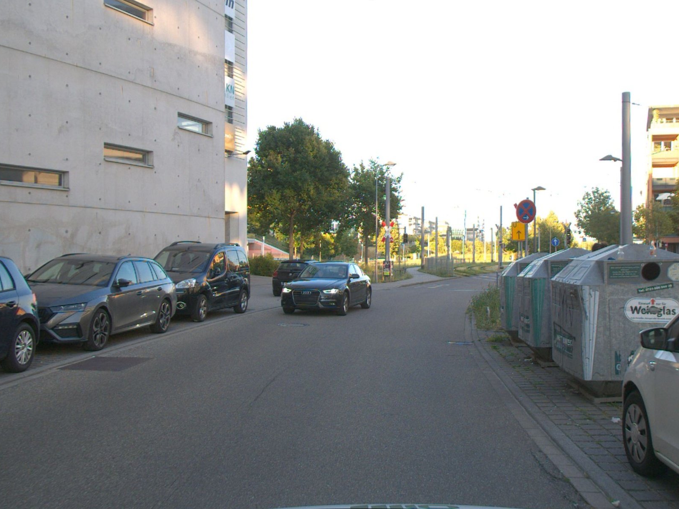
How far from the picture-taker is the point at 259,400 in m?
7.34

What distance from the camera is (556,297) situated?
8.24m

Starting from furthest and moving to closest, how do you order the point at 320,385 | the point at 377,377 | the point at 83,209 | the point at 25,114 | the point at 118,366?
the point at 83,209, the point at 25,114, the point at 118,366, the point at 377,377, the point at 320,385

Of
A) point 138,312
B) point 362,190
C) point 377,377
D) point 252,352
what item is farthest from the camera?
point 362,190

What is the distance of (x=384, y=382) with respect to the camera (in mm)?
8405

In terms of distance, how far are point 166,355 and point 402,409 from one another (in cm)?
497

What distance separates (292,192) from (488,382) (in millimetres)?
41227

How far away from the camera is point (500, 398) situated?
7431mm

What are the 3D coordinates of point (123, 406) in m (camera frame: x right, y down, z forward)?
(-2.15, 1.44, 6.91)

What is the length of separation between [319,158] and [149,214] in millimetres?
27083

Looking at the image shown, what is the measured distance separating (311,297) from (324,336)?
5290mm

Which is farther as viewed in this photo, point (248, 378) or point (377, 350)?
point (377, 350)

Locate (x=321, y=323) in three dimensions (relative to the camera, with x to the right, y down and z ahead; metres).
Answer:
(-0.44, 1.54, 16.20)

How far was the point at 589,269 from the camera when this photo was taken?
7325mm

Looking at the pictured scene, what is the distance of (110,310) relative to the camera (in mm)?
11465

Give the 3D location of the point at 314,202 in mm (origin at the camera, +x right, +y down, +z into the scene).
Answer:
(-1827, -3678, 50559)

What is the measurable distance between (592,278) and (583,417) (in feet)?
4.94

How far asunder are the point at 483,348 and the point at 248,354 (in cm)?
420

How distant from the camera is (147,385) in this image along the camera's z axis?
8.07 metres

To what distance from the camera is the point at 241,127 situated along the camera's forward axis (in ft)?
131

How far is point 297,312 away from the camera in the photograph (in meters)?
19.1

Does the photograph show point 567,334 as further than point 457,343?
No

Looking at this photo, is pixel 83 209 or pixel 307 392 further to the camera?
pixel 83 209
